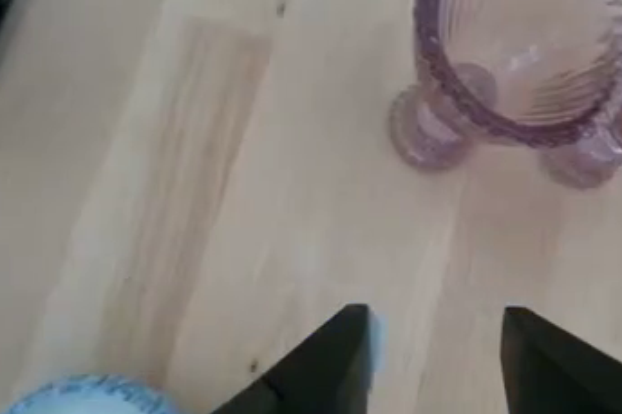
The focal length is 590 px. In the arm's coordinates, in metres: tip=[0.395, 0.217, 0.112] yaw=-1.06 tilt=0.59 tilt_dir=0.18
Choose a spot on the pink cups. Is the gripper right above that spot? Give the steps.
Pink cups: at (516, 33)
Spot straight below the gripper: (347, 343)
Gap right in the picture ≈ 0.037 m
Gap up in the picture ≈ 0.091 m
Picture right, in the arm's axes = (cos(yaw), sin(yaw)) = (cos(-1.06), sin(-1.06)) = (0.489, -0.872)
Picture up, in the arm's axes = (-sin(yaw), cos(yaw)) = (0.872, 0.489)
Move = gap right * picture right + gap up * picture up = 0.037 * (0.489, -0.872) + 0.091 * (0.872, 0.489) = (0.097, 0.012) m
Goal = tip + move = (0.395, 0.217) + (0.097, 0.012) = (0.492, 0.229) m
Distance to move = sqrt(0.097^2 + 0.012^2) = 0.098 m
Lined up (within 0.02 m)? 0.098 >= 0.02, so no
